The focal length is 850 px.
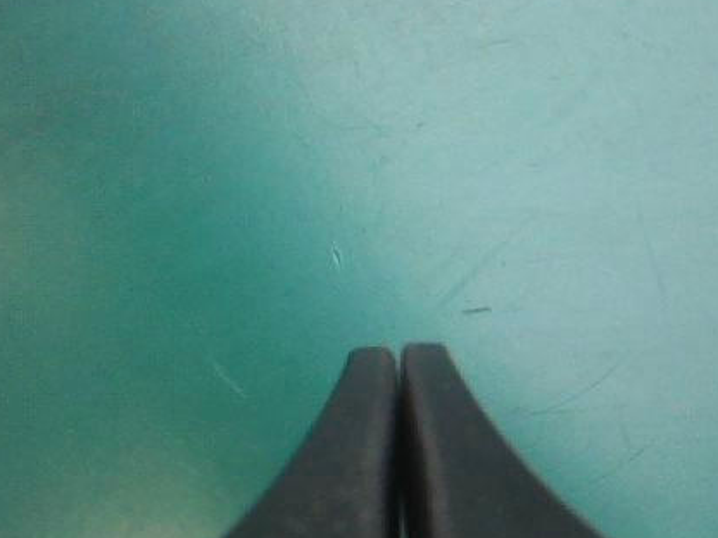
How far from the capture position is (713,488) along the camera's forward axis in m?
0.264

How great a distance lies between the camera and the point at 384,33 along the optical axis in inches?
12.16

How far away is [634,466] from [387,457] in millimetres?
199

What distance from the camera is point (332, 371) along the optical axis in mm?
289

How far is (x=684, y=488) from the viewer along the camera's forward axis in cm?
26.6

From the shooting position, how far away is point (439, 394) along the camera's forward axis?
0.102 metres

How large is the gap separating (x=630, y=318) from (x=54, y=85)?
0.227 m

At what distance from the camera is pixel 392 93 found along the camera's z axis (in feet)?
0.997

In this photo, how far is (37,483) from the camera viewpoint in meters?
0.298

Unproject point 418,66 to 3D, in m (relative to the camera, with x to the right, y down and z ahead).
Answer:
(0.022, -0.074, 0.304)

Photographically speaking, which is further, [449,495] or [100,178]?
[100,178]

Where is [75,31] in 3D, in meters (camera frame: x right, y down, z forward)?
(-0.110, -0.092, 0.329)

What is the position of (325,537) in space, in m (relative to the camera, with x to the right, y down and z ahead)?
(-0.003, 0.023, 0.075)

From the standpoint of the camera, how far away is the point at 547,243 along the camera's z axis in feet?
0.936

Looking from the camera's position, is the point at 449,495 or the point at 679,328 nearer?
the point at 449,495

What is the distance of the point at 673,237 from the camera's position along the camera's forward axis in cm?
27.9

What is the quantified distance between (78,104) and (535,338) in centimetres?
18.9

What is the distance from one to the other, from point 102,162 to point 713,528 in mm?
238

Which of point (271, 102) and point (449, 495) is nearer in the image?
point (449, 495)

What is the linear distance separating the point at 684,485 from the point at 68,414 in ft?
0.658

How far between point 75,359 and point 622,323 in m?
0.185
